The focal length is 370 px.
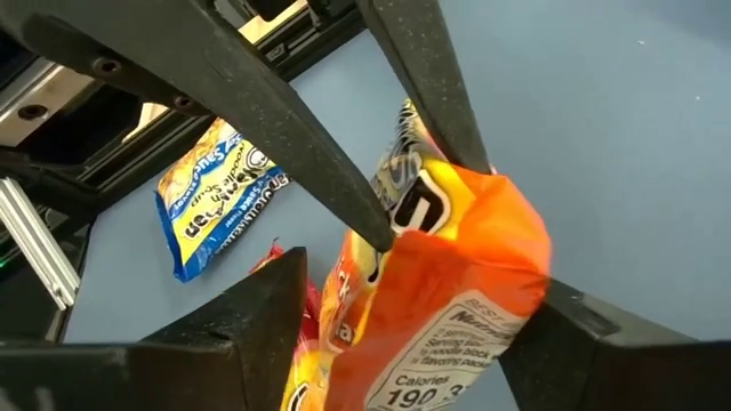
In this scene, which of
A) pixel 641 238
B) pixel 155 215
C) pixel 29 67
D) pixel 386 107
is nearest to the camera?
pixel 29 67

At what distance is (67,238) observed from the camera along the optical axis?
414 mm

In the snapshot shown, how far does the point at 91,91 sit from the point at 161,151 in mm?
294

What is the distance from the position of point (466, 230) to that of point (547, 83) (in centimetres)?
17.9

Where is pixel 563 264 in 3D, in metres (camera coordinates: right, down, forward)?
(0.085, 0.026, 0.157)

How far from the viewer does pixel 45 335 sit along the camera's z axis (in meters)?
0.351

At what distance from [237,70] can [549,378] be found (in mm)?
83

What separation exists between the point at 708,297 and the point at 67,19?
0.641ft

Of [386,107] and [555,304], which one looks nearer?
[555,304]

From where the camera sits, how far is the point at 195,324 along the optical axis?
2.51 inches

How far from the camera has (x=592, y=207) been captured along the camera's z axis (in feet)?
0.533

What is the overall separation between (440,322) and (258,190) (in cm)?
22.2

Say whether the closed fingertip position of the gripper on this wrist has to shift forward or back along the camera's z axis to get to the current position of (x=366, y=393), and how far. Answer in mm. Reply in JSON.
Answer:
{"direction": "back", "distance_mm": 24}

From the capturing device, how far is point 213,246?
261mm

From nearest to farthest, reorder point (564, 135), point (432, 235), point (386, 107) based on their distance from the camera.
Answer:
point (432, 235) → point (564, 135) → point (386, 107)

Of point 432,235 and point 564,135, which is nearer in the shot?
point 432,235

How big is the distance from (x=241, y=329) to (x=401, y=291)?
1.16 inches

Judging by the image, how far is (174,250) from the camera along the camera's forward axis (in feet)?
0.887

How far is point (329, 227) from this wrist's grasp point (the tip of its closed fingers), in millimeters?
130

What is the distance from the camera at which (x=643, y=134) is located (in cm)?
16.6

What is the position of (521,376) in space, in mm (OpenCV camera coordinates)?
(34, 38, 81)

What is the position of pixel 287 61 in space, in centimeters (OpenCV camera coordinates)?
(-6.9, -12.8, 33.4)

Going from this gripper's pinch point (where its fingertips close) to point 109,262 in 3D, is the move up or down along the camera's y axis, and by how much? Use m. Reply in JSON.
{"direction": "down", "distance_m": 0.039}

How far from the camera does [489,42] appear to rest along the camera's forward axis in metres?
0.243

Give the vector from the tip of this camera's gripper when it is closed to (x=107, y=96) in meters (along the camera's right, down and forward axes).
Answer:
(-0.091, -0.052, 0.007)

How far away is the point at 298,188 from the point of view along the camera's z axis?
268 mm

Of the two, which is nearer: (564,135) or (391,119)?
(564,135)
